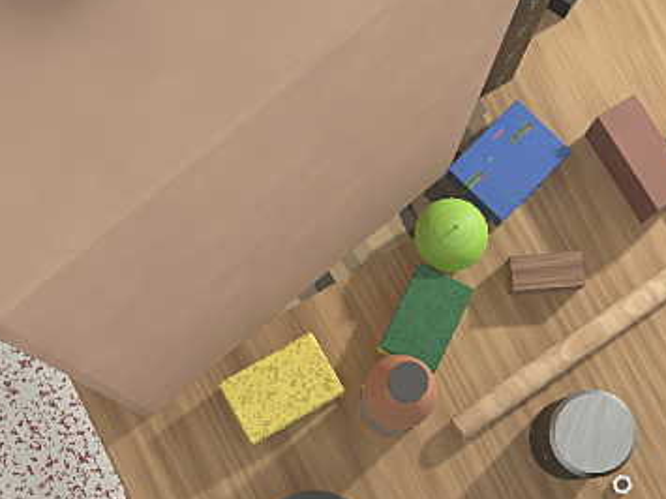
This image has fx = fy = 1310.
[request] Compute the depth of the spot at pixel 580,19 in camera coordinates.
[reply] Close to 126.5cm.
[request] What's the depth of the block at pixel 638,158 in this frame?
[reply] Around 117.8cm.
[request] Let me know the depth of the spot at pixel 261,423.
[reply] Estimated at 114.6cm.
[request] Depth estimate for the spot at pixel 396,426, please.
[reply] Its depth is about 104.7cm.
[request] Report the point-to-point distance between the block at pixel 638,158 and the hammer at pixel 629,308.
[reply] Estimated: 13.5cm.
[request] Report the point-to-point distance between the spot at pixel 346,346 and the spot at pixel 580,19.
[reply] My estimate is 38.5cm.
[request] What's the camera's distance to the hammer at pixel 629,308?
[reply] The camera is 118.7cm from the hammer at pixel 629,308.
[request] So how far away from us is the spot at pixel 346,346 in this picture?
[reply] About 120.1cm from the camera.
